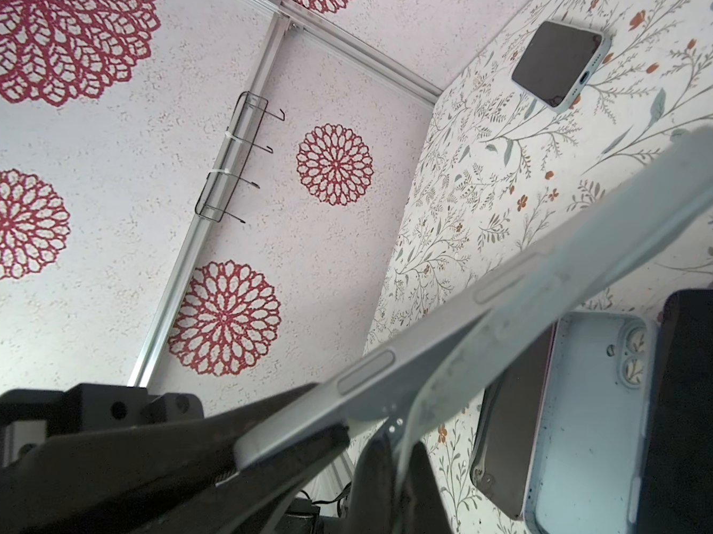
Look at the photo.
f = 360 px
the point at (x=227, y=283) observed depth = 73.7 centimeters
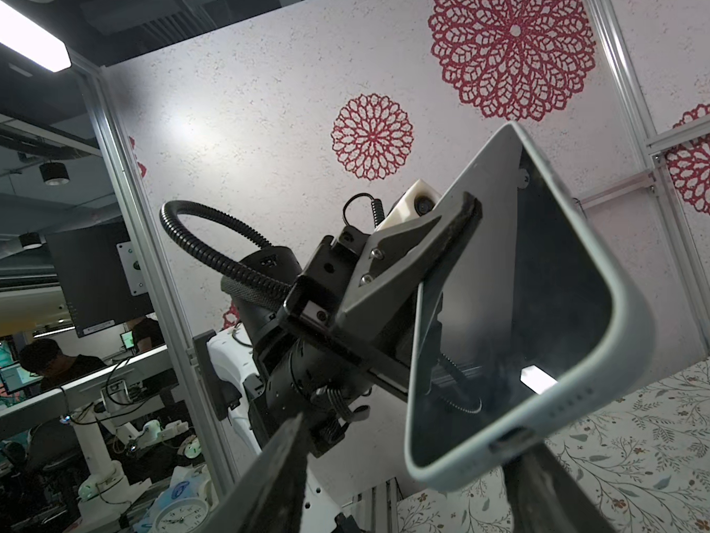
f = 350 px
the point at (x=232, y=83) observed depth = 73.1 centimeters
